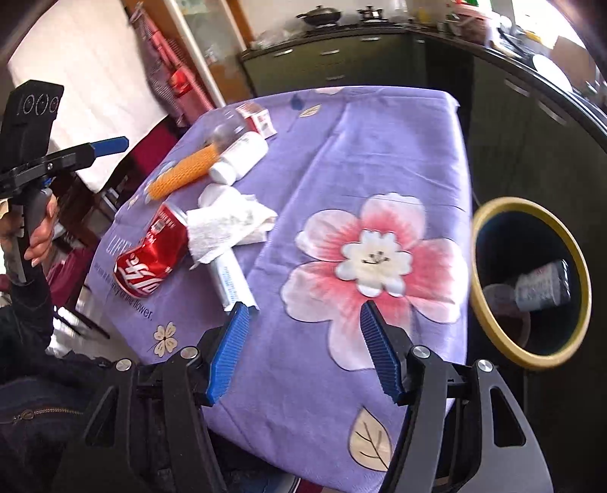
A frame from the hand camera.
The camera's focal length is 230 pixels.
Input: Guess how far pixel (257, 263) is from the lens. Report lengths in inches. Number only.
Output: 8.8
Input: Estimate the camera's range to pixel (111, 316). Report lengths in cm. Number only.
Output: 24.6
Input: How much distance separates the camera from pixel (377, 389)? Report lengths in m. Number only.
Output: 0.135
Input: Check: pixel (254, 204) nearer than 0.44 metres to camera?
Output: Yep.
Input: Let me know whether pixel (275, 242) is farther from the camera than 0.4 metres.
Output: Nope.
